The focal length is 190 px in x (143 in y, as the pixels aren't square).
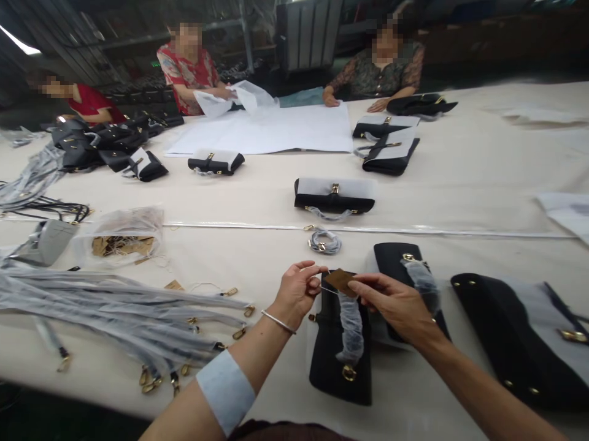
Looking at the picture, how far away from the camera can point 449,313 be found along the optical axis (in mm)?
533

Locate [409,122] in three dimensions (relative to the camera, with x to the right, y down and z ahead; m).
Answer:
(0.493, -0.584, 0.942)

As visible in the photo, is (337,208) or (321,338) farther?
(337,208)

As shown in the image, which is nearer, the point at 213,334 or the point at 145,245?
the point at 213,334

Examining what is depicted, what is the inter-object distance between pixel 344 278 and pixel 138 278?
600 mm

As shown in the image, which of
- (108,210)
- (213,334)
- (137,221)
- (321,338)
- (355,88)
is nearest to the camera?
(321,338)

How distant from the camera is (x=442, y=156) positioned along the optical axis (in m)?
0.841

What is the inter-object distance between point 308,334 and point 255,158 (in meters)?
0.883

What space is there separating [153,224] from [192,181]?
1.084ft

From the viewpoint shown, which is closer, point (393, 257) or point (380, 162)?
point (393, 257)

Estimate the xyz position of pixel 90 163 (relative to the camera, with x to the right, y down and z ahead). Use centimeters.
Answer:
(-116.3, -43.4, 82.8)

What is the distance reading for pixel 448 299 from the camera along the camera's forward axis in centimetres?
55.7

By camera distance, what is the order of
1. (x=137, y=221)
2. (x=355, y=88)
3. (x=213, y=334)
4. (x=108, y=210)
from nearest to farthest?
(x=213, y=334)
(x=137, y=221)
(x=108, y=210)
(x=355, y=88)

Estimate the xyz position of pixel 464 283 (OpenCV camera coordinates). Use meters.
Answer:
(0.369, 0.184, 0.532)

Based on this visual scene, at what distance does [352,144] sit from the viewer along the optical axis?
0.958m

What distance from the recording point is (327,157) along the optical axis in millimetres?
907

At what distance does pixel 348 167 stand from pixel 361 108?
0.797 meters

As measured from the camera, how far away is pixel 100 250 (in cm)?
54.9

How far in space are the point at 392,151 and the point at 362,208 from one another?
34.0 cm

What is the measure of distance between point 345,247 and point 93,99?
2288 millimetres

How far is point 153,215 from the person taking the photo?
0.625 m

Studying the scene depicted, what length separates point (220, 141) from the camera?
976mm

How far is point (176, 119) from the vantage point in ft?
3.850
